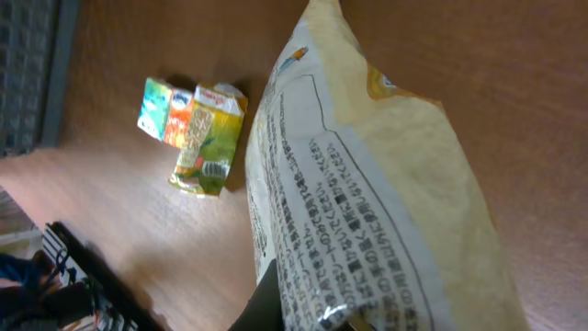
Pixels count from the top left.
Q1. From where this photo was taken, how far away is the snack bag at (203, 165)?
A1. approximately 35.1 centimetres

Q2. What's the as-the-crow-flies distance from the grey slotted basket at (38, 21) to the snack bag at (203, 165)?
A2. approximately 42.8 centimetres

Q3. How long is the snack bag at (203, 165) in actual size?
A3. approximately 13.0 centimetres

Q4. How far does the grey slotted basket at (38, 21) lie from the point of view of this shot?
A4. approximately 49.7 centimetres

